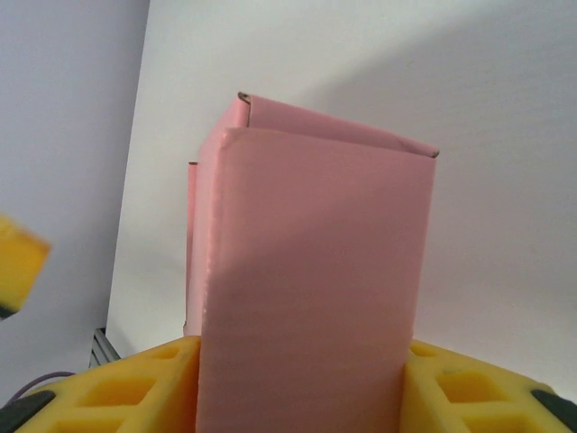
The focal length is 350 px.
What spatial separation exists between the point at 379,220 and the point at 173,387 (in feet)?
0.167

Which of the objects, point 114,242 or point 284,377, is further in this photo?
point 114,242

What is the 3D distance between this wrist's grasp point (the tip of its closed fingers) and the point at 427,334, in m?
0.108

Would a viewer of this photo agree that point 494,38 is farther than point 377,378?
Yes

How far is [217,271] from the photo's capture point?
63 millimetres

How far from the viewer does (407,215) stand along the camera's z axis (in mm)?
70

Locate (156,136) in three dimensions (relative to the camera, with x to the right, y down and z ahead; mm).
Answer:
(-209, -124, 547)

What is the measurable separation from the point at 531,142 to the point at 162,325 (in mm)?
441

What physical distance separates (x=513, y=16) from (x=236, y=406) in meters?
0.192

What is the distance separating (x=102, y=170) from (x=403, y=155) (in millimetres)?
703

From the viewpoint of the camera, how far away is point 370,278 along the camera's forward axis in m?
0.070

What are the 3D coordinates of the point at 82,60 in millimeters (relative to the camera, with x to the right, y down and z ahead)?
(-377, -281, 632)

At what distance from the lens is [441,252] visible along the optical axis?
174 millimetres

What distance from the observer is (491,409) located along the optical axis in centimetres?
5.9

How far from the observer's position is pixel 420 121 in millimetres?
190

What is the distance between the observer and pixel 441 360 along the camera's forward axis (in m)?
0.076

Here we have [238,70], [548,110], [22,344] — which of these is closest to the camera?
[548,110]

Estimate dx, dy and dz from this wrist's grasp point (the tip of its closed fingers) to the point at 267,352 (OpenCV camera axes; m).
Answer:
(-0.005, -0.010, -0.027)

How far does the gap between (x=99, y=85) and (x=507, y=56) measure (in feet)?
2.272

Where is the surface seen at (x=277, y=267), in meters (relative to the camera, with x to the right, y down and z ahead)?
(-0.002, 0.010, 0.065)

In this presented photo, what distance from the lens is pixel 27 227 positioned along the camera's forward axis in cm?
58.6

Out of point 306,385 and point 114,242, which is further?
point 114,242

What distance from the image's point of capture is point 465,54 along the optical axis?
17.3 centimetres

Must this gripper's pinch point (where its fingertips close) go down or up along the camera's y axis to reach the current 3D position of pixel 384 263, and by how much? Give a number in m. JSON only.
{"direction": "up", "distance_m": 0.026}

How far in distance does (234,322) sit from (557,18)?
177mm

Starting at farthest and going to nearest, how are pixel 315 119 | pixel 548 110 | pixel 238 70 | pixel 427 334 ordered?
1. pixel 238 70
2. pixel 427 334
3. pixel 548 110
4. pixel 315 119

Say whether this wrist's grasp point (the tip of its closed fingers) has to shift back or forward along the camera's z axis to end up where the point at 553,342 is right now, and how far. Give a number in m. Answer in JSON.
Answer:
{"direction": "forward", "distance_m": 0.041}
